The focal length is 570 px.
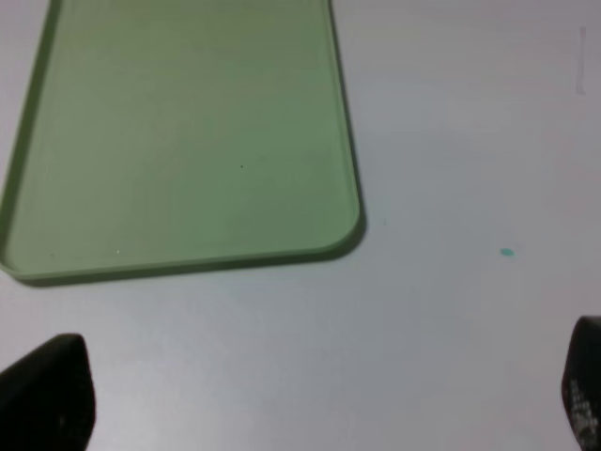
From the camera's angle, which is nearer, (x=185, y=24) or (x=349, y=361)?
(x=349, y=361)

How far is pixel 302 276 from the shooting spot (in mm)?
394

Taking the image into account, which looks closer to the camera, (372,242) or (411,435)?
(411,435)

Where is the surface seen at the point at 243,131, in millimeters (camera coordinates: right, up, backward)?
(-46, 76, -468)

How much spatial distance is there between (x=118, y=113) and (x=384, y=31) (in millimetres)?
249

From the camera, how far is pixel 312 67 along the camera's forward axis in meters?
0.504

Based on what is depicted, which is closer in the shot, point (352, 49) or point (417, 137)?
point (417, 137)

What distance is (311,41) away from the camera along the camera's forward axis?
1.715ft

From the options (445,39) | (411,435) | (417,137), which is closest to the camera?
(411,435)

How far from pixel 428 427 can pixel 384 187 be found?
0.175 metres

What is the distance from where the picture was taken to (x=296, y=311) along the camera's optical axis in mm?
379

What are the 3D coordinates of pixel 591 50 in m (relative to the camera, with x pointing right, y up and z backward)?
(0.252, 0.150, -0.499)

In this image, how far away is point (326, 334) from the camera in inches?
14.54

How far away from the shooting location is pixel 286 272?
396mm

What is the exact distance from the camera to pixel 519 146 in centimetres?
44.5

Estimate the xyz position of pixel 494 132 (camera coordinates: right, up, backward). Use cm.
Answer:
(15.4, 7.2, -45.4)

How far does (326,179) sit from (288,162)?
0.114ft

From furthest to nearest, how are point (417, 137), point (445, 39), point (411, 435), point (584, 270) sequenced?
1. point (445, 39)
2. point (417, 137)
3. point (584, 270)
4. point (411, 435)

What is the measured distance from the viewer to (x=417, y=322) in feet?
1.216

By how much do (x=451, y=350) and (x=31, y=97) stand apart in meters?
0.400

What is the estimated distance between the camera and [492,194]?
0.421 metres

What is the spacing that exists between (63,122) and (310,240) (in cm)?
23.9

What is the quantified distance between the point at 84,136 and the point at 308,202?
19.8cm
